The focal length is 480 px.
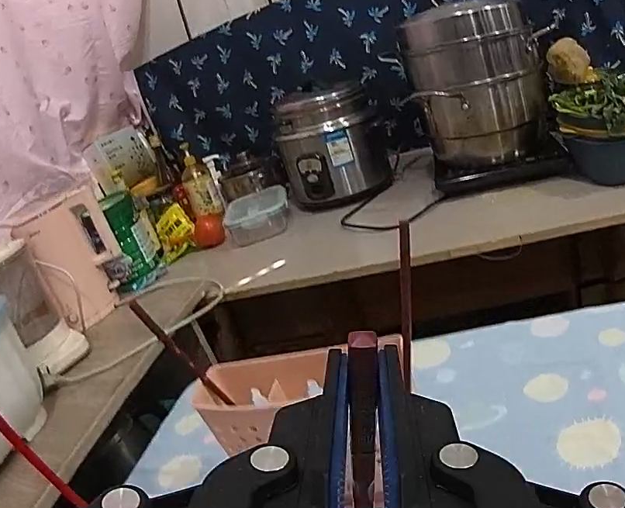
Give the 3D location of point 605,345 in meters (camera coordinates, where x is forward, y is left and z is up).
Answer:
(0.459, -0.324, -0.105)

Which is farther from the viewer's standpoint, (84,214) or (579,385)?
(84,214)

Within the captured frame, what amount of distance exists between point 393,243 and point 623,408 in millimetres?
514

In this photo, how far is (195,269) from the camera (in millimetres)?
1046

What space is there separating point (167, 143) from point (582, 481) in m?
1.41

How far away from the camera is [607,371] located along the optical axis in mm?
424

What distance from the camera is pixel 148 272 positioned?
3.401 ft

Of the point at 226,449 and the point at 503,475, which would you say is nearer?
the point at 503,475

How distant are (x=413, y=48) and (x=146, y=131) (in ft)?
3.15

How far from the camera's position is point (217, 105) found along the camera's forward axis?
1.36 m

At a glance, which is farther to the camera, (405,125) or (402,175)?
(405,125)

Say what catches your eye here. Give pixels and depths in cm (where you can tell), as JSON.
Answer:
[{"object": "dark brown chopstick", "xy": [363, 423], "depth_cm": 11.3}, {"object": "holder", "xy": [253, 396]}]

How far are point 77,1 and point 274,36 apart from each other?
1.868 feet

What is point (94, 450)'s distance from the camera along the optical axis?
2.388ft

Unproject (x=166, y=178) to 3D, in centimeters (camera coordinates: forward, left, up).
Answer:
(129.6, 41.2, 20.7)

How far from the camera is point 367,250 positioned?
83.9cm

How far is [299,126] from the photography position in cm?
104.3

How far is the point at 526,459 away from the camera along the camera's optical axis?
375 mm
